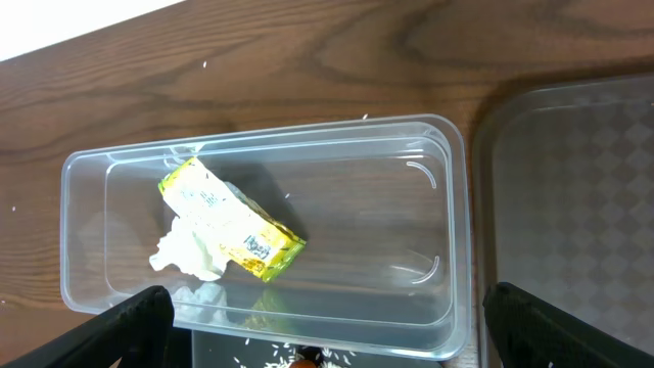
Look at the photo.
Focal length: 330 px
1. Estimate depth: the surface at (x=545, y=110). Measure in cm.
24.4 centimetres
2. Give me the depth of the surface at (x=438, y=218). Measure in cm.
26.8 centimetres
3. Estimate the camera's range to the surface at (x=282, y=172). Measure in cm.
31.8 centimetres
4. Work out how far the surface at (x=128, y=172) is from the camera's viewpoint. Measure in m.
0.319 metres
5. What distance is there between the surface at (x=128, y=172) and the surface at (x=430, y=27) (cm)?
30.7 centimetres
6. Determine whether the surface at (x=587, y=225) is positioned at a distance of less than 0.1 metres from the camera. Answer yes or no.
no
